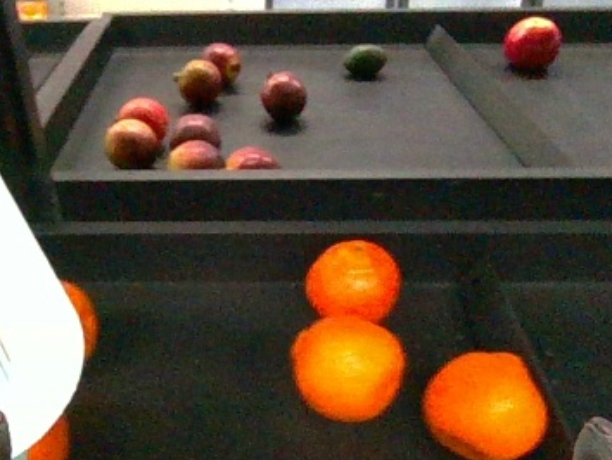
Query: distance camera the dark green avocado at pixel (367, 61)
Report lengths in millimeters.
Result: About 1189mm
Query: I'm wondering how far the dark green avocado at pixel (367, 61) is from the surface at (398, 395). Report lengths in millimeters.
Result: About 709mm
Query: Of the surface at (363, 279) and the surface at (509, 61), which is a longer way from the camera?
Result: The surface at (509, 61)
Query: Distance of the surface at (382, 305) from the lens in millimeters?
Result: About 668mm
